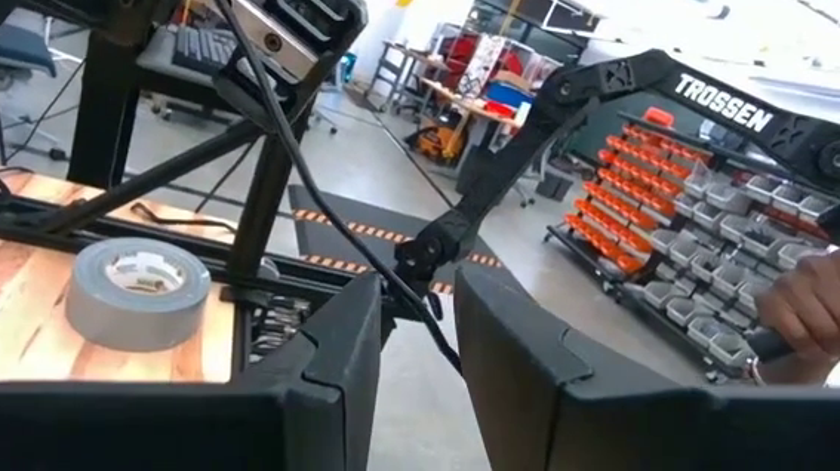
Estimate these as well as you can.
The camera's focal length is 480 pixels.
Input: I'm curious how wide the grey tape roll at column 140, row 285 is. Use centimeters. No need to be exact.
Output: 13
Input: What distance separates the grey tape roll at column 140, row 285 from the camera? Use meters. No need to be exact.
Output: 0.51
